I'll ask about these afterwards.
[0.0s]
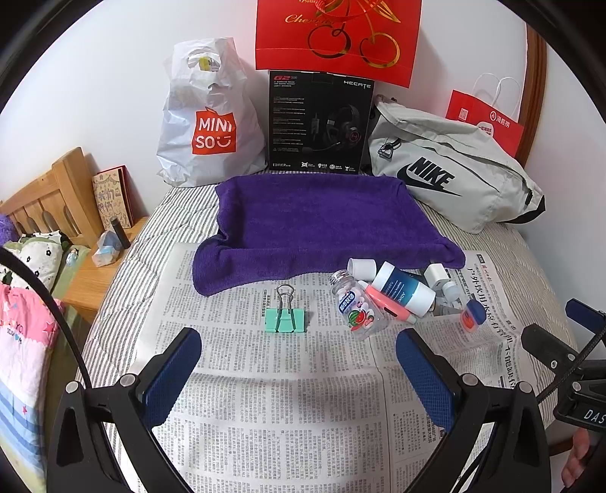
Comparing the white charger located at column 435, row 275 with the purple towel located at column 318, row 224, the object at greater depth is the purple towel.
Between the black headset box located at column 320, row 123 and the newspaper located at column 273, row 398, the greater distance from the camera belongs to the black headset box.
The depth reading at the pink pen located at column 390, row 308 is 25.8 cm.
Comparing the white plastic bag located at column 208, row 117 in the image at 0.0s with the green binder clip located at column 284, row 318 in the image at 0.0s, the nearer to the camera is the green binder clip.
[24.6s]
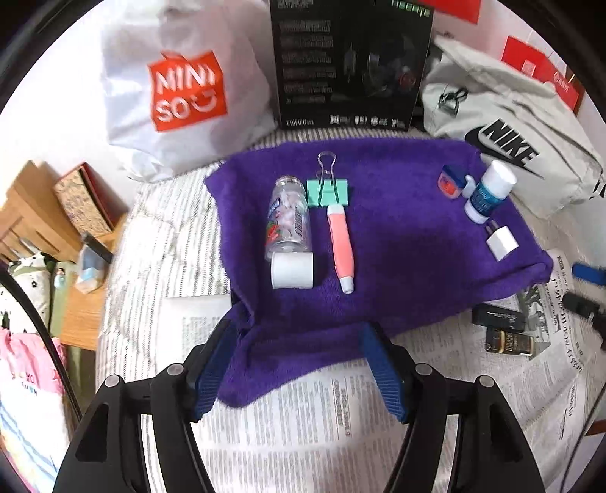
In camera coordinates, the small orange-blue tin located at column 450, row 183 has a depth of 21.9 cm.
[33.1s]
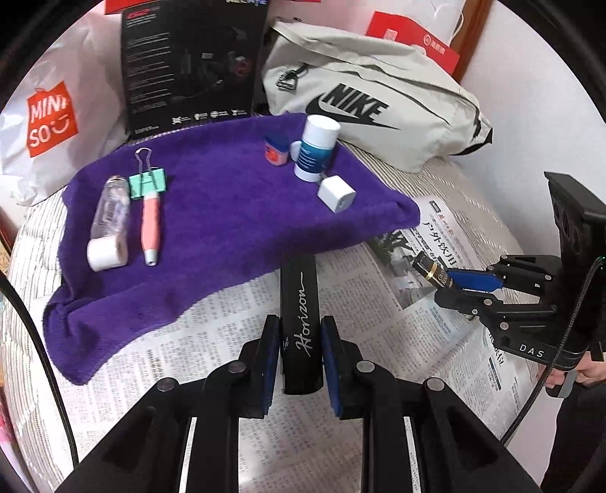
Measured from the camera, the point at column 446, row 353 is 17.4 cm away.
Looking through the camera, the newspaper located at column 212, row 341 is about 15.8 cm away.
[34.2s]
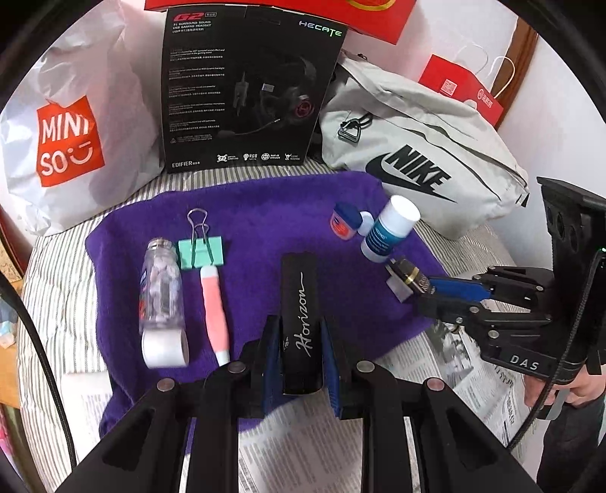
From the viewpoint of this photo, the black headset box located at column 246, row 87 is 21.1 cm away.
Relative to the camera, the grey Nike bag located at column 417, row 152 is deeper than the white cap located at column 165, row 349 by 13.6 cm.
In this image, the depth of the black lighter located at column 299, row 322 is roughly 11.5 cm.
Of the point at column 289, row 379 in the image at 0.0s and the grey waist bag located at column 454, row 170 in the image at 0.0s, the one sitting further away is the grey waist bag located at column 454, row 170 in the image at 0.0s.
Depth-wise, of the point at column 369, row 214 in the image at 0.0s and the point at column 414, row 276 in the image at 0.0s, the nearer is the point at column 414, row 276 in the image at 0.0s.
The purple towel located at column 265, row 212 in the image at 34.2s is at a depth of 25.8 cm.
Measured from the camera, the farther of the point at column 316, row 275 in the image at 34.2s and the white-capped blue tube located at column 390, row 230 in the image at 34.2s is the white-capped blue tube located at column 390, row 230 in the image at 34.2s.
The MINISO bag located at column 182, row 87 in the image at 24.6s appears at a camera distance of 15.9 cm.
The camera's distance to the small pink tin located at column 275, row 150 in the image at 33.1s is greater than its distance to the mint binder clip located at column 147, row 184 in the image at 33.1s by 4.6 cm.
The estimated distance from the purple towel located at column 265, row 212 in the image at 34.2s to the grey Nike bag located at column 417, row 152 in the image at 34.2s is 22.6 cm.
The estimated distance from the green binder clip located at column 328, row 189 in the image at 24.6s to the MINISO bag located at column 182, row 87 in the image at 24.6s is 18.7 cm.
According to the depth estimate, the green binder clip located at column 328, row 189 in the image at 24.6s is 22.2 cm from the camera.
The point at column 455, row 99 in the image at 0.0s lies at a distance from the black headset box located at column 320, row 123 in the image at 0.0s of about 37.5 cm.
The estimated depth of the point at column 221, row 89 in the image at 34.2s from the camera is 20.2 cm.
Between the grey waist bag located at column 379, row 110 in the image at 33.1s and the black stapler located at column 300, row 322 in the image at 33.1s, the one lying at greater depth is the grey waist bag.
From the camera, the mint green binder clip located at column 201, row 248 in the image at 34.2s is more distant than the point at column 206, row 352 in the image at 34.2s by 3.4 cm.
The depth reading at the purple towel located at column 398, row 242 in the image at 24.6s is 20.8 cm.
